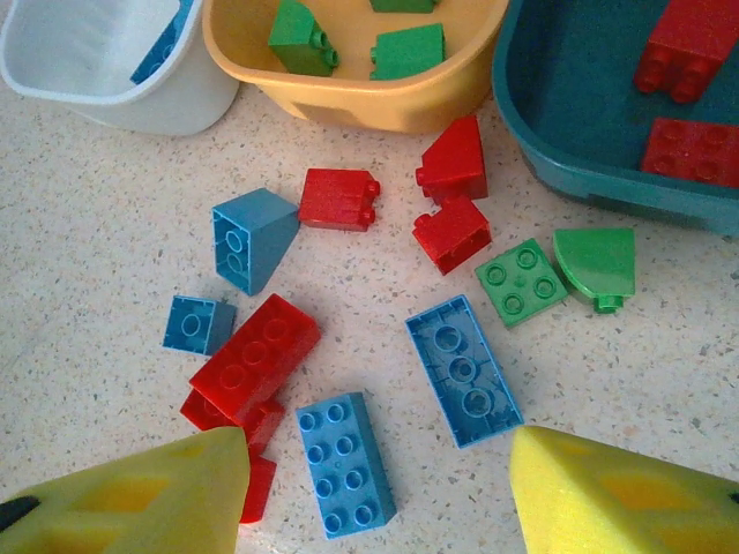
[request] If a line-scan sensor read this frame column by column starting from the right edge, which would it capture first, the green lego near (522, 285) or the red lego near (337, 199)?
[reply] the green lego
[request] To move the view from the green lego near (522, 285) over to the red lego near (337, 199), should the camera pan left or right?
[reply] left
